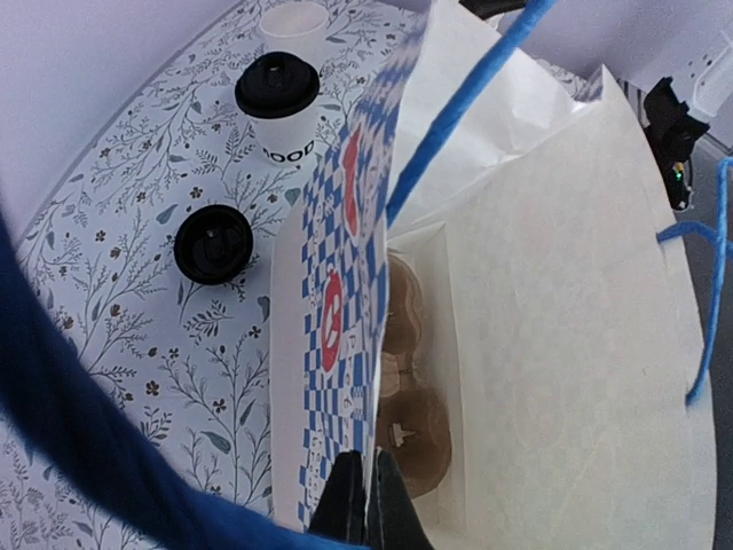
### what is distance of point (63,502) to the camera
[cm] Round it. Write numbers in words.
thirty centimetres

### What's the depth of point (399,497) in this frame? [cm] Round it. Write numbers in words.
seven centimetres

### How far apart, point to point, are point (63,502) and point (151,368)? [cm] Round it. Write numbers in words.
twenty-one centimetres

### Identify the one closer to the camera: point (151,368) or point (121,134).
point (151,368)

